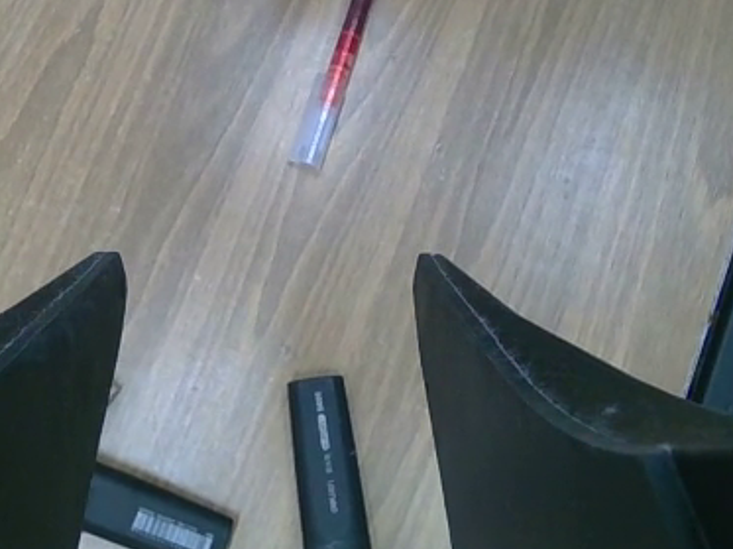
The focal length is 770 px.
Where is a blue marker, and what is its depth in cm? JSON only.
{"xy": [337, 548], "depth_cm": 30.5}
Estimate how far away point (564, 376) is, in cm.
8.7
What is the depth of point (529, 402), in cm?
7.9
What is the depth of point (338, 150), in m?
0.355
